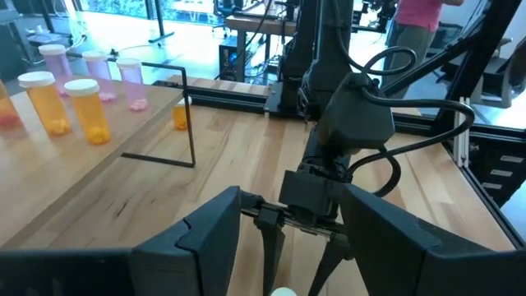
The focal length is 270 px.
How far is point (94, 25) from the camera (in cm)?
397.8
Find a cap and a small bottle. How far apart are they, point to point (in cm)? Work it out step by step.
Cap: at (41, 78), depth ≈ 24.9 cm
Small bottle: at (83, 89), depth ≈ 23.7 cm
Offset in the image plane ≈ 5.0 cm
Depth offset = 24.9 − 23.7 = 1.2 cm
Straight-line distance = √(offset in the image plane² + depth offset²) = √(5.0² + 1.2²) = 5.1 cm
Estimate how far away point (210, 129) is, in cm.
59.1
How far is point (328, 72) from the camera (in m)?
0.34
